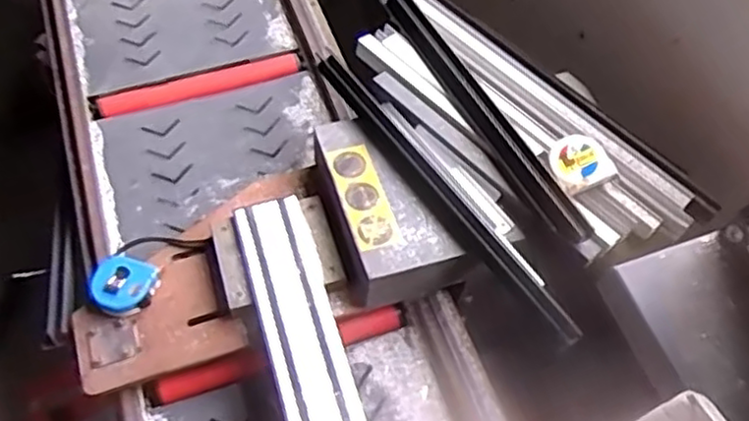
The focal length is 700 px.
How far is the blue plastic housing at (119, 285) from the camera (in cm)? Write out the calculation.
Edges: (87, 285), (158, 285)
True span ≈ 8.2 cm
Span in the image = 158 − 87 = 71 px
Distance from the camera = focal length × true span ÷ span in the image = 700 × 8.2 ÷ 71 = 80.8 cm
